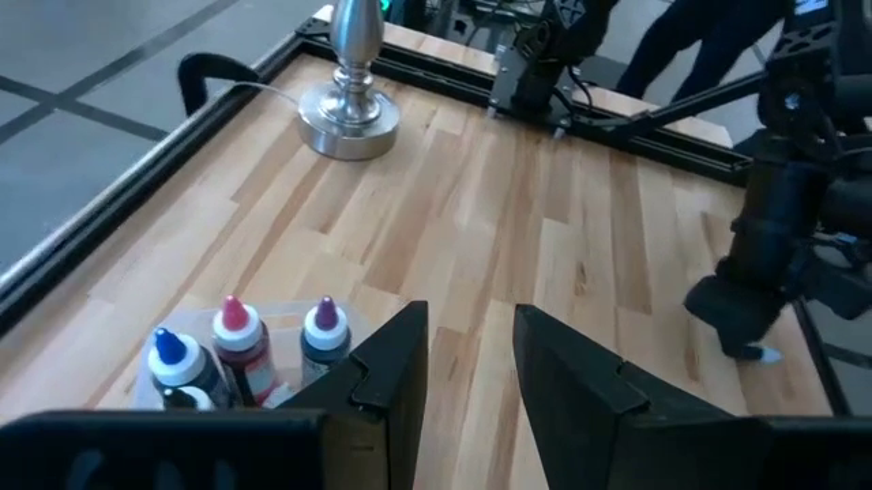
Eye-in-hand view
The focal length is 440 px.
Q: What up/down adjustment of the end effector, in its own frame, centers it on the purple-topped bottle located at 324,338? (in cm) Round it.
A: down: 10 centimeters
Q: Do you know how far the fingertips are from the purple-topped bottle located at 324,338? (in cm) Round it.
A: 20 centimeters
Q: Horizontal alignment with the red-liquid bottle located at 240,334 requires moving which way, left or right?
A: left
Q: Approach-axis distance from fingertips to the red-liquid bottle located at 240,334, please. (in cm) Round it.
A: 14 centimeters
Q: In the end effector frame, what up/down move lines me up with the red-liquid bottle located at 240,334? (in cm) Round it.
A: down: 9 centimeters
